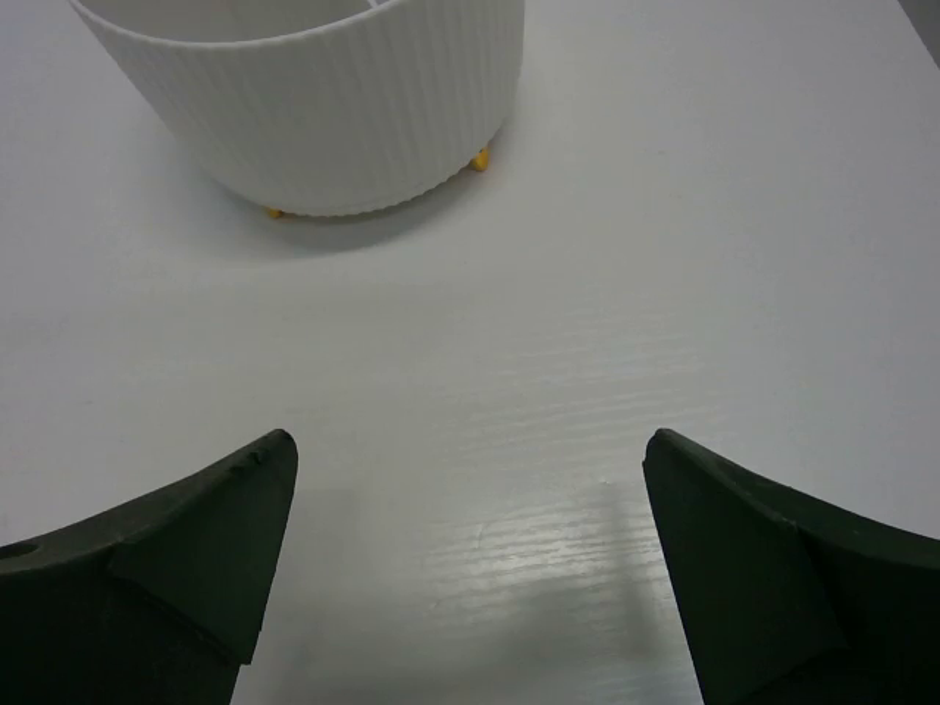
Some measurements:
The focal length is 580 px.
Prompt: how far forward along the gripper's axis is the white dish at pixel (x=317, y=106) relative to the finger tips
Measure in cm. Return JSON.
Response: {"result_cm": 9.4}

